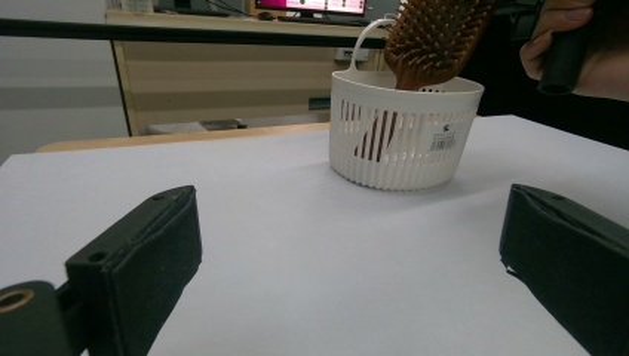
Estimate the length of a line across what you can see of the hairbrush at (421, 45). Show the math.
Real span: about 8.4 cm
Opposite edges: (386, 45), (475, 45)
Span in pixels = 475 - 386 = 89 px
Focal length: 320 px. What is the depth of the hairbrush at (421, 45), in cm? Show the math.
Distance from the camera = focal length * real span / span in pixels = 320 * 8.4 / 89 = 30.2 cm
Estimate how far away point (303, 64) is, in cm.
149.8
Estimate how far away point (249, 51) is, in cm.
137.0
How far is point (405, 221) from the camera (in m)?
0.28
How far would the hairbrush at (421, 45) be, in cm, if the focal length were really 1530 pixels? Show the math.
Distance from the camera = focal length * real span / span in pixels = 1530 * 8.4 / 89 = 144.4 cm
